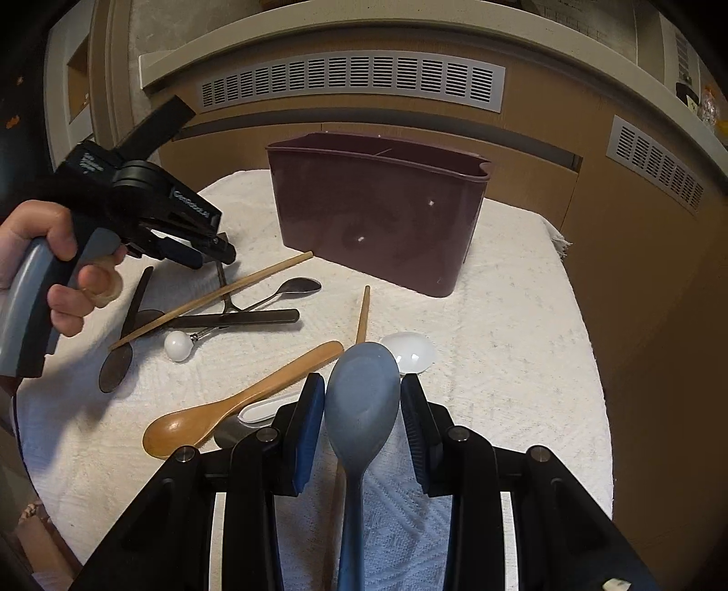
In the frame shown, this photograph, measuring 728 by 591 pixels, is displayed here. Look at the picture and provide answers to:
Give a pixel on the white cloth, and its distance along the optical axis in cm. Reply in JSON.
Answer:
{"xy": [510, 318], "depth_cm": 20.9}

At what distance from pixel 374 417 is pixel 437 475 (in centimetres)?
4.7

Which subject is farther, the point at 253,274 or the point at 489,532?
the point at 253,274

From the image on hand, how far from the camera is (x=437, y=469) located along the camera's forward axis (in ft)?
0.220

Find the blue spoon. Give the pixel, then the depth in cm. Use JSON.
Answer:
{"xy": [362, 400], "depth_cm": 11.5}

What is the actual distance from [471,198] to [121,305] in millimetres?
331

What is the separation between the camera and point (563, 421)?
14.2cm

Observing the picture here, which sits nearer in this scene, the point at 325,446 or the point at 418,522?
the point at 418,522

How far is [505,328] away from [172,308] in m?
0.284

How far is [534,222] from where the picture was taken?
1.153 ft

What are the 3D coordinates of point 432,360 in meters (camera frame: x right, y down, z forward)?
(0.046, 0.034, 0.180)

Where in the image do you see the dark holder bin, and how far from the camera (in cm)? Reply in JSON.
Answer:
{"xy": [378, 223], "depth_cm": 20.5}

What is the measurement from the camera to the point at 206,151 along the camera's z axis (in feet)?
1.616

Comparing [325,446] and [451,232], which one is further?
[451,232]

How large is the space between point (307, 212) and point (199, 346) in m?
0.144

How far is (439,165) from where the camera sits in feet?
0.713

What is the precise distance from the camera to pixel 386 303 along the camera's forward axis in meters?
0.220

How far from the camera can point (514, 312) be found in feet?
0.707

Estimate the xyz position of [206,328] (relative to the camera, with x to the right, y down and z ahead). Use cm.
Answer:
(-11.6, 1.5, 18.5)

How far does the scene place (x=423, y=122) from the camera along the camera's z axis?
1.192 feet
